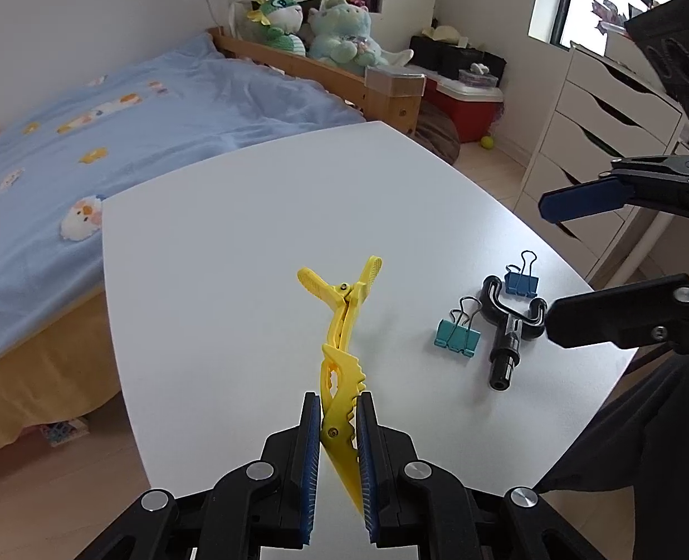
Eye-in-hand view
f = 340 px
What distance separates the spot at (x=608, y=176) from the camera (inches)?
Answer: approximately 5.5 inches
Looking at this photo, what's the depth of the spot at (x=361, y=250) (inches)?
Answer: approximately 9.6 inches
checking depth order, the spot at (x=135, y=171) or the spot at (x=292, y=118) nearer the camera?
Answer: the spot at (x=135, y=171)
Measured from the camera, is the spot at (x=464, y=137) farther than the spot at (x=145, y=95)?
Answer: yes
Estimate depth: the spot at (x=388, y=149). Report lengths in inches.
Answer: approximately 14.0 inches
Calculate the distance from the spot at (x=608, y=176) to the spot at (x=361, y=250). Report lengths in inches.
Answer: approximately 6.7 inches
